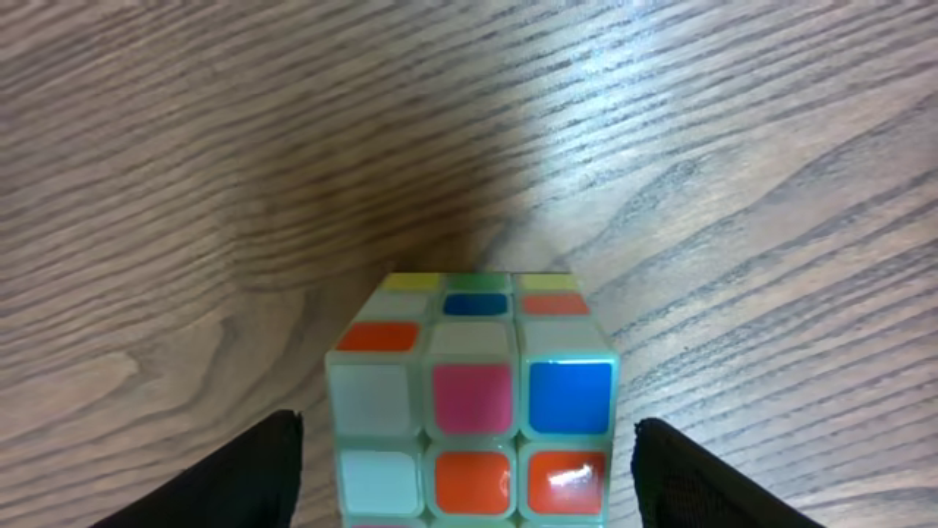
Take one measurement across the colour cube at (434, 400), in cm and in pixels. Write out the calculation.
Actual span ≈ 5.7 cm
Endpoints: (330, 400), (614, 400)
Span in the image = 614 - 330 = 284 px
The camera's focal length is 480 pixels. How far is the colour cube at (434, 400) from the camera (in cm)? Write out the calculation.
Distance = focal length * actual span / span in the image = 480 * 5.7 / 284 = 9.6 cm
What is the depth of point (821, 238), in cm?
13.5
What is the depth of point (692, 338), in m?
0.145
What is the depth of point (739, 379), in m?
0.148
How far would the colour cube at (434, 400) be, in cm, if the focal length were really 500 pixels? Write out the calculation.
Distance = focal length * actual span / span in the image = 500 * 5.7 / 284 = 10.0 cm
